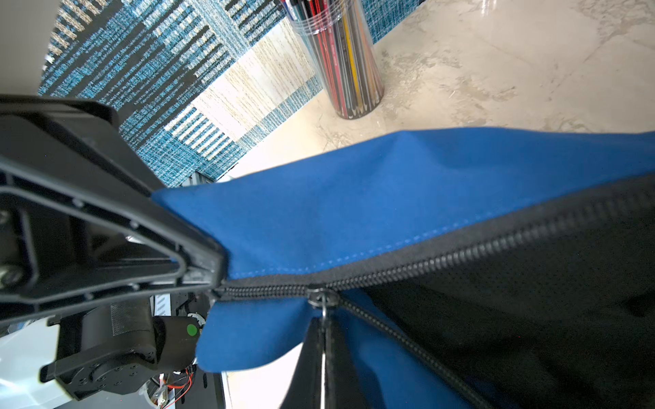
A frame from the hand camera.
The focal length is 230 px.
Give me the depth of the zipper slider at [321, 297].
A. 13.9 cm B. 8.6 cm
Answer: B
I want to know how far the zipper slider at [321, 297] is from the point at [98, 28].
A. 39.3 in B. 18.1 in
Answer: B
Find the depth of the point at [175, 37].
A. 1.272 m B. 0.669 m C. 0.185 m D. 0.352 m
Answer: D
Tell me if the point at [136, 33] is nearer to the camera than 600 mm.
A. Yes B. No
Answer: A
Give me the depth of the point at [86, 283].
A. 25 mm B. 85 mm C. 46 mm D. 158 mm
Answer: B
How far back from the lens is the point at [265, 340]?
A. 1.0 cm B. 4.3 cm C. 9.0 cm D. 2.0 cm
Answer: C
